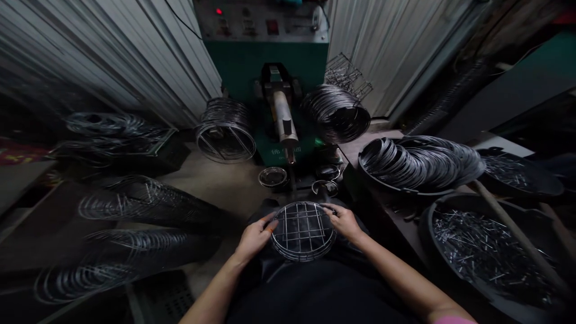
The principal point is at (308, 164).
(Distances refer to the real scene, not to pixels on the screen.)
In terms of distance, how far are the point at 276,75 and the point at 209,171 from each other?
3.718ft

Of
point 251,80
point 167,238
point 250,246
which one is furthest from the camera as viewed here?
point 167,238

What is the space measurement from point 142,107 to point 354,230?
1.636 m

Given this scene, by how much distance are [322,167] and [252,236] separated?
835 mm

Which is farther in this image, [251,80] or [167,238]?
[167,238]

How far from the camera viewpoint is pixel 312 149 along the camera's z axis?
914 mm

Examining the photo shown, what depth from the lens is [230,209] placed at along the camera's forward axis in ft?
3.293

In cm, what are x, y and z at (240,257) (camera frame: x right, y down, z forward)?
(-13.1, 23.7, 27.5)

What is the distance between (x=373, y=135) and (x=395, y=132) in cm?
15.5

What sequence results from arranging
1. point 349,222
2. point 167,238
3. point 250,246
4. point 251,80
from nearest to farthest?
1. point 250,246
2. point 349,222
3. point 251,80
4. point 167,238

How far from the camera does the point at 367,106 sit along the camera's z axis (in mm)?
1450

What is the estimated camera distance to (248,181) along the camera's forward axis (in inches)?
45.15

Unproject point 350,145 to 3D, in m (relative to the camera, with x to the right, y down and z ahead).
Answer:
(0.239, -0.140, 0.795)

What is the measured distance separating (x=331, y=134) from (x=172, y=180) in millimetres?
1331

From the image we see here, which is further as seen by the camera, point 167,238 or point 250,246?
point 167,238

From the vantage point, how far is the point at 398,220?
525 mm

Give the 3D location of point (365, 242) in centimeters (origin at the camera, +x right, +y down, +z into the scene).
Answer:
(12.3, 22.2, 30.7)

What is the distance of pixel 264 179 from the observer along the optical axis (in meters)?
0.983

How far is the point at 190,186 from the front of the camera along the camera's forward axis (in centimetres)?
109.9

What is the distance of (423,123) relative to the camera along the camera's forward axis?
145.9cm

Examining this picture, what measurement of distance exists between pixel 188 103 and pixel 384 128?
6.099 ft

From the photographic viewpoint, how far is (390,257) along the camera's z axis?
11.61 inches
